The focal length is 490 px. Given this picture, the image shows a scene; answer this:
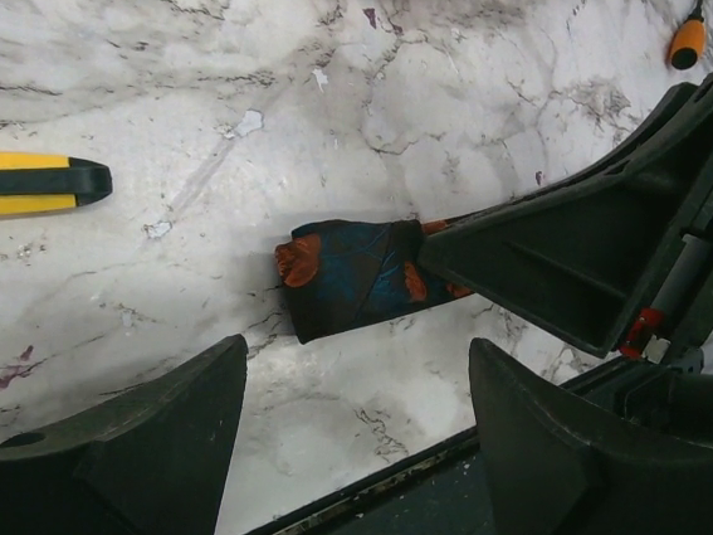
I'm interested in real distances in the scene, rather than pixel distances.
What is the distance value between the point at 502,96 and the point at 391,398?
19.0 centimetres

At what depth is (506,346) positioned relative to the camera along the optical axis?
0.289m

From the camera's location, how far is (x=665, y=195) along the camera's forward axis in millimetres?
160

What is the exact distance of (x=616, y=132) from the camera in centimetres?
39.5

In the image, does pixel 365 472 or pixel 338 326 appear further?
pixel 365 472

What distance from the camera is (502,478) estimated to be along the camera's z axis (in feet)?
0.348

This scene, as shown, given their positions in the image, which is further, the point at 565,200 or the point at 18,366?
the point at 565,200

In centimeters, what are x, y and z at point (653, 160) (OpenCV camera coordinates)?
(9.6, -3.5, 15.6)

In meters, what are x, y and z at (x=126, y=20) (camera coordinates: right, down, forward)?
(-0.074, -0.079, 0.164)

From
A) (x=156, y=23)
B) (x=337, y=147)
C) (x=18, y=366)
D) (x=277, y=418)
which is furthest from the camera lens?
(x=337, y=147)

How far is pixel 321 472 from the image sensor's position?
0.668 feet

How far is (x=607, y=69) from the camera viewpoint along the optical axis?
0.388m

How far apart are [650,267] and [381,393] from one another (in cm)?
12.4

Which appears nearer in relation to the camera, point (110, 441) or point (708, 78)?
point (110, 441)

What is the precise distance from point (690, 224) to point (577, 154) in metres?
0.216

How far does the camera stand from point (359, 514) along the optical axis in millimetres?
218

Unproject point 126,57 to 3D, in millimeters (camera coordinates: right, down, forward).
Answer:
(-74, -67, 163)

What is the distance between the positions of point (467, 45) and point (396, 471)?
0.228 m

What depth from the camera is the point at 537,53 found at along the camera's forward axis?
0.321m

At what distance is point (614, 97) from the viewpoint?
393 mm

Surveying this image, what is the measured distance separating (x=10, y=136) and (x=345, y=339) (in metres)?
0.135

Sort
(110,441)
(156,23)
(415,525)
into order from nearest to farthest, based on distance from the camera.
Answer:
(110,441)
(156,23)
(415,525)

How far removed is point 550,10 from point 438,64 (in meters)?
0.135
